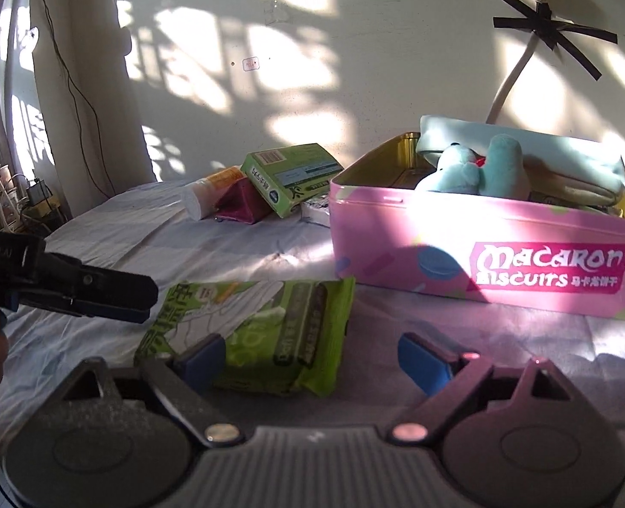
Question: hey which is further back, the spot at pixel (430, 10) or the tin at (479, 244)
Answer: the spot at pixel (430, 10)

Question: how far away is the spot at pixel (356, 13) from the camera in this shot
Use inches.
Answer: 15.3 in

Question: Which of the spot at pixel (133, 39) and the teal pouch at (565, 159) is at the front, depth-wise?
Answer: the teal pouch at (565, 159)

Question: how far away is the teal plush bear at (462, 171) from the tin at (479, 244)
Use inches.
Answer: 3.3 in

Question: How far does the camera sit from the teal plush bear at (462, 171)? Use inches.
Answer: 8.8 in

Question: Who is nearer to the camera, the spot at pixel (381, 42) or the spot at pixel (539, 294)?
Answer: the spot at pixel (539, 294)

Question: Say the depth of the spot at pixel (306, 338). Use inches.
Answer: 5.6 in

